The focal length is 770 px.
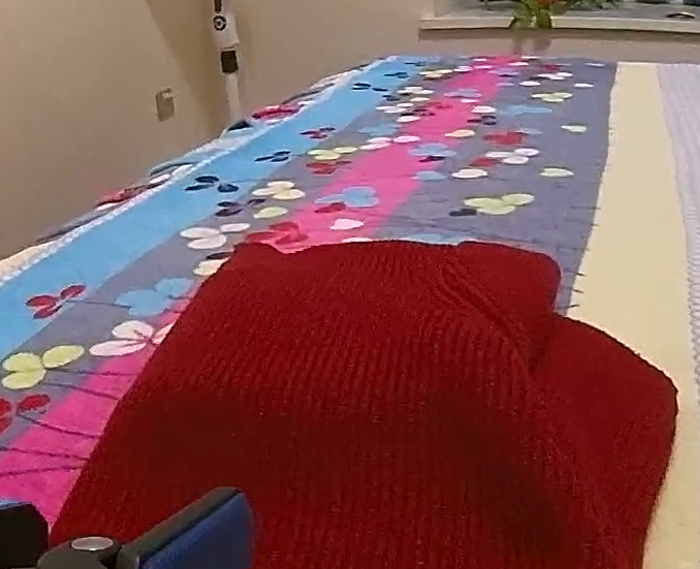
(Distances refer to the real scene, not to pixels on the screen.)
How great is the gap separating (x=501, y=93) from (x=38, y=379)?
103.4 centimetres

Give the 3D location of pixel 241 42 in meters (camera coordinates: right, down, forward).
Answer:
(-0.361, -0.755, 2.346)

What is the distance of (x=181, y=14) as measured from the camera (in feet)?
7.389

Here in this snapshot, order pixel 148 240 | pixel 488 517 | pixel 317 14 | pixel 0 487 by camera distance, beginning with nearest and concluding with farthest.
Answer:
pixel 488 517
pixel 0 487
pixel 148 240
pixel 317 14

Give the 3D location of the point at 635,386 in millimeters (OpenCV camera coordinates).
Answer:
(153, 55, 395)

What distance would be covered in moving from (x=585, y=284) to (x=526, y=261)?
174mm

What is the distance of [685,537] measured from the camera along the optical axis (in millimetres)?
332

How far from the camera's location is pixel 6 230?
1.760 metres

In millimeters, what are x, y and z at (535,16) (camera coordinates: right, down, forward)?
(510, -779, 2087)

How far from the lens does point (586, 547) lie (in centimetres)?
25.1

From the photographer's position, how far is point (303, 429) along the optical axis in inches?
12.81

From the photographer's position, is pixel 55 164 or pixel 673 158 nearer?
pixel 673 158

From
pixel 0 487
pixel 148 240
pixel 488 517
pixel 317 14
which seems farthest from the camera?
pixel 317 14

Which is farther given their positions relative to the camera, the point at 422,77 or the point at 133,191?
the point at 422,77

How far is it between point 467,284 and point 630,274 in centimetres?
26.1

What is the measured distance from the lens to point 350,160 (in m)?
1.011

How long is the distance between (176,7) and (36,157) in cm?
69.9

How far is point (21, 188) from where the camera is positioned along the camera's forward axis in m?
1.796

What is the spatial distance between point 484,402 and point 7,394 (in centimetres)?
37.1

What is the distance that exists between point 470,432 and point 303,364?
0.298 feet

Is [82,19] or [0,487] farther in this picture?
[82,19]

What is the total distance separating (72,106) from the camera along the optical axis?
1.937 meters

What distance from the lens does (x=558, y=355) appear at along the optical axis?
38.8cm
